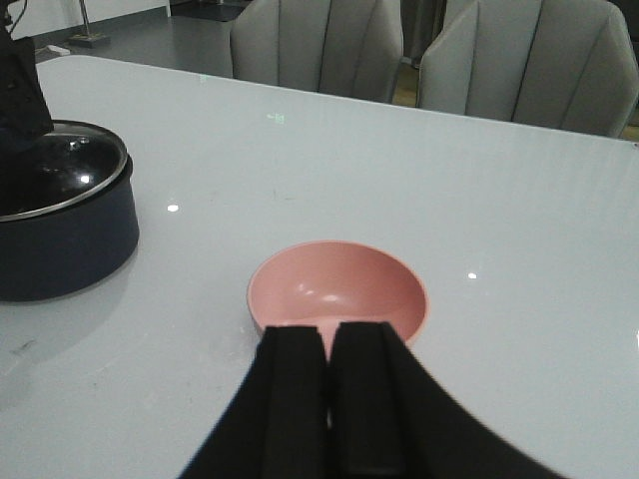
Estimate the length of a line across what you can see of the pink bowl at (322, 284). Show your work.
Real span ≈ 13.2 cm
Edges: (249, 304), (423, 287)
Span in the image = √((423 - 249)² + (304 - 287)²) = 175 px
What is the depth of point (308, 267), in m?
0.406
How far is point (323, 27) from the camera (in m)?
1.359
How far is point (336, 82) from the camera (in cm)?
137.6
